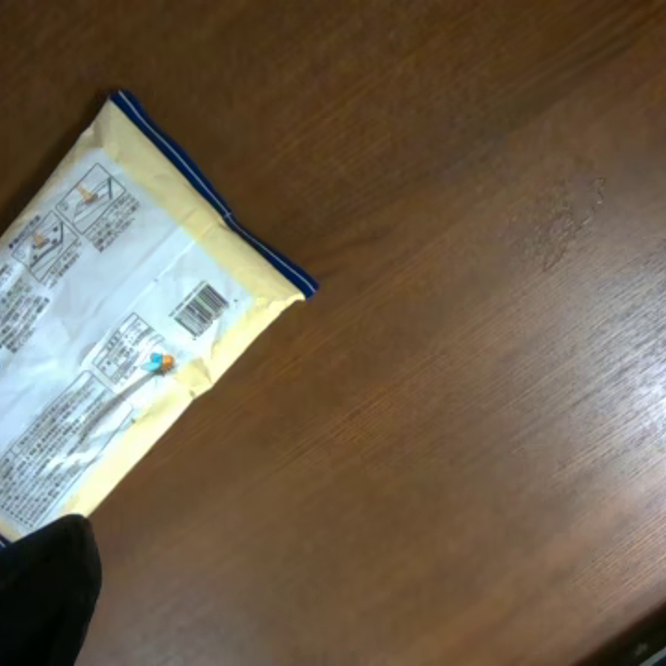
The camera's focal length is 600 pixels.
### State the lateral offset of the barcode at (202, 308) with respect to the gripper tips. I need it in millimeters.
93mm left.

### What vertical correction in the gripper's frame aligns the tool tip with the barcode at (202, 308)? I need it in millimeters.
44mm down.

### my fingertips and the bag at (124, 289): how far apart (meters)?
0.248m.

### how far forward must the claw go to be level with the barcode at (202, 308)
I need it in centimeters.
20.8cm.

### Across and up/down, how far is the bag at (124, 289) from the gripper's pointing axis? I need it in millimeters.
131mm left, 34mm down.

